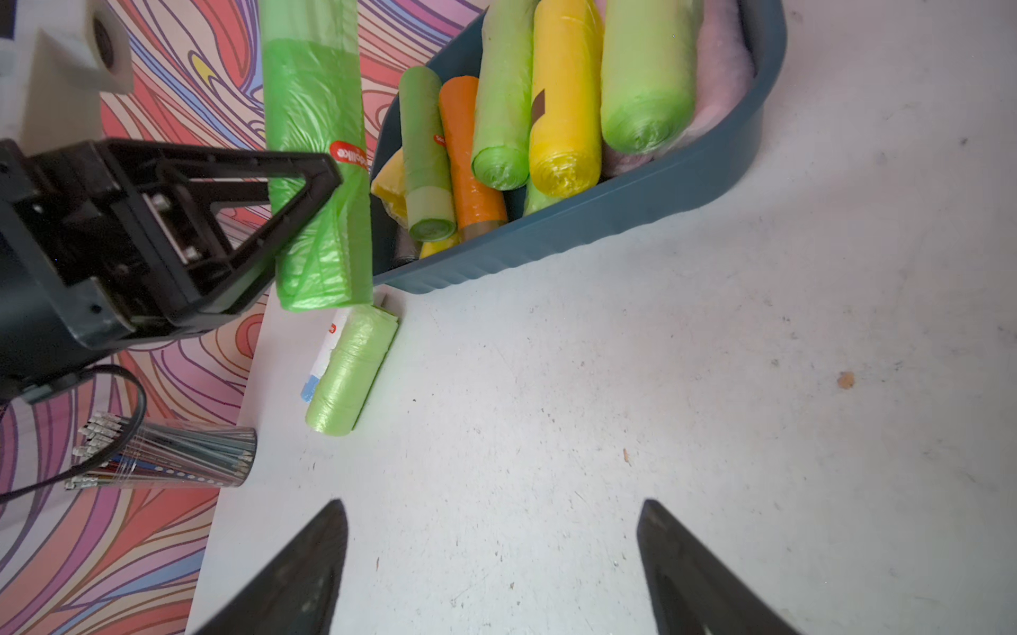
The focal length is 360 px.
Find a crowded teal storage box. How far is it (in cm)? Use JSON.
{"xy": [676, 183], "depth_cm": 19.4}
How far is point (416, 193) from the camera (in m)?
0.30
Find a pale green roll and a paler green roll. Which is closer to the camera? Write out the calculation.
Pale green roll: at (368, 332), depth ≈ 37.5 cm
Paler green roll: at (499, 133), depth ≈ 25.3 cm
Compare the depths: 25.3 < 37.5
Answer: paler green roll
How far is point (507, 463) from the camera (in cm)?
26.9
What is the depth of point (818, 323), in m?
0.18
